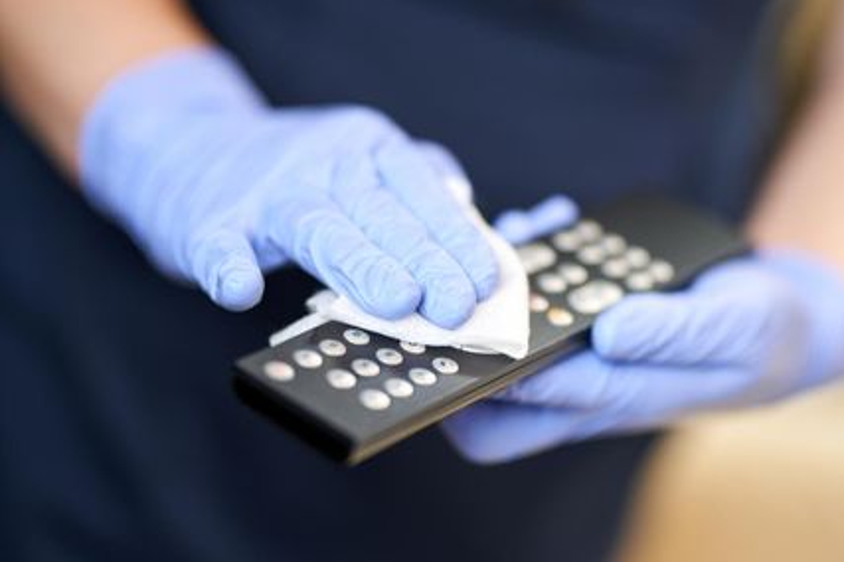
[request] need width of the black remote control
Round it. Don't use digits.
[reply] Five centimetres.
[request] Compute the depth of the white cleaning wipe in camera coordinates. Round it. Don't use digits.
[reply] Sixty-one centimetres.
[request] I want to know how far the white cleaning wipe at x=471, y=335 is from the black remote control at x=441, y=382. Round it. Don't use digits.
[reply] Two centimetres.
